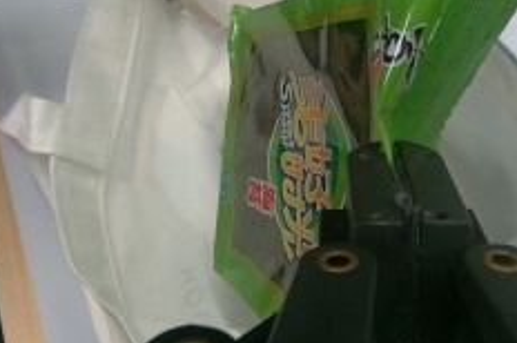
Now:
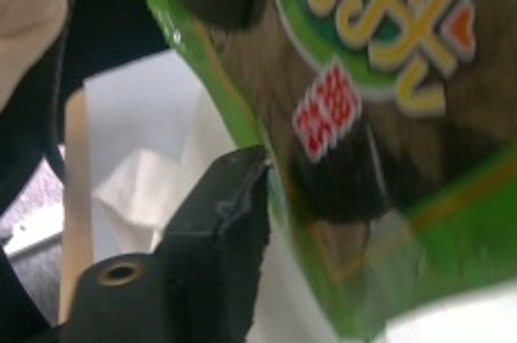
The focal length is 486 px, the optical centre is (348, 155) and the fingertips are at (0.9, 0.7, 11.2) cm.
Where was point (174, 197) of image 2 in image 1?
[64, 132]
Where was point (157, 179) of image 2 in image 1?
[46, 120]
